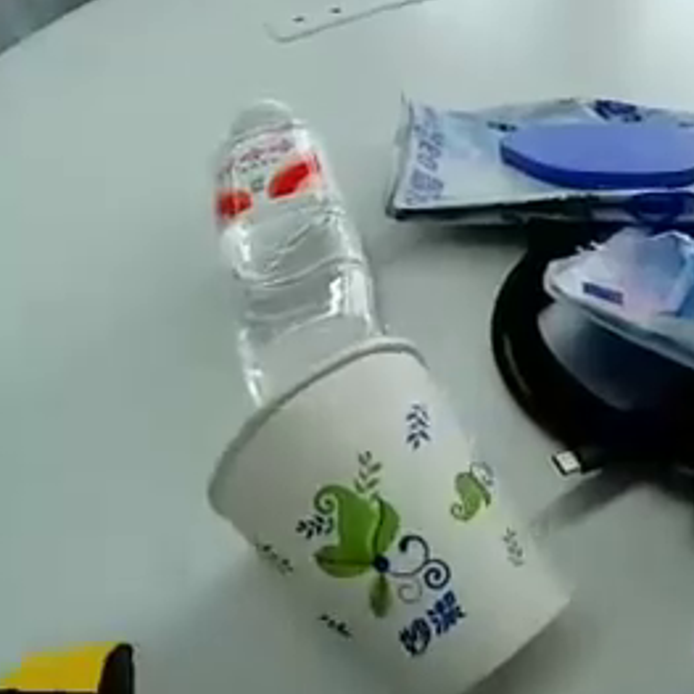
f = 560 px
A robot must accept the correct claim about distance to the camera. Which does it accept: the blue lid is nearer or the white paper cup is nearer?
Answer:
The white paper cup is nearer
Does the blue lid fail to be farther from the lens than the white paper cup?
Answer:
No
From the viewpoint of someone looking out from the camera, is the blue lid on their right or left?
Answer:
Right
Which side of the blue lid, left or right from the camera's view, can a gripper come in from sideways with no risk of bumping the white paper cup?
Answer:
Right
